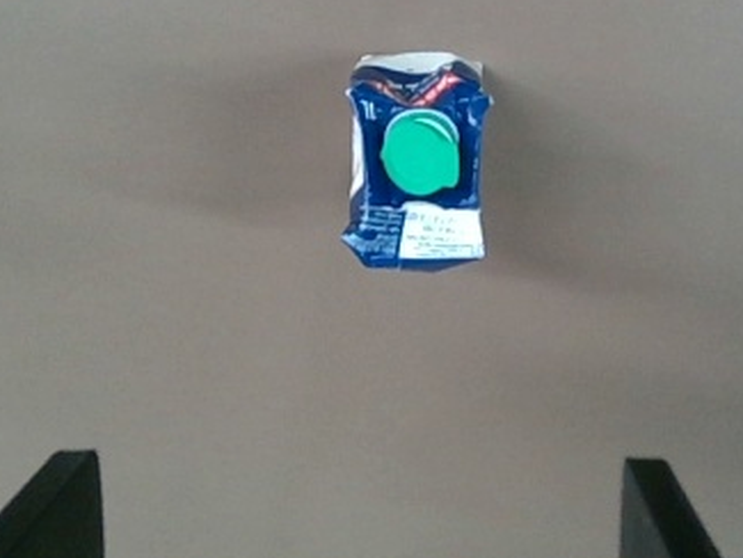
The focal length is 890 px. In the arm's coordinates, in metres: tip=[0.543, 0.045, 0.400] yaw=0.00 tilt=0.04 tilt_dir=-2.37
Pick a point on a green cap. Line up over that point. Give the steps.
Green cap: at (419, 140)
Going straight down, the gripper lands at: (412, 228)
Error right in the picture ≈ 0.003 m
Error up in the picture ≈ 0.038 m
Picture right, in the arm's axes = (cos(yaw), sin(yaw)) = (cos(0.00), sin(0.00)) = (1.000, 0.000)
Picture up, in the arm's axes = (-sin(yaw), cos(yaw)) = (0.000, 1.000)
Move = error right · picture right + error up · picture up = 0.003 · (1.000, 0.000) + 0.038 · (0.000, 1.000) = (0.003, 0.038) m
Goal = tip + move = (0.543, 0.045) + (0.003, 0.038) = (0.546, 0.083) m
Length of the move = √(0.003² + 0.038²) = 0.038 m
Lined up before the move (within 0.02 m)? 0.038 ≥ 0.02, so no
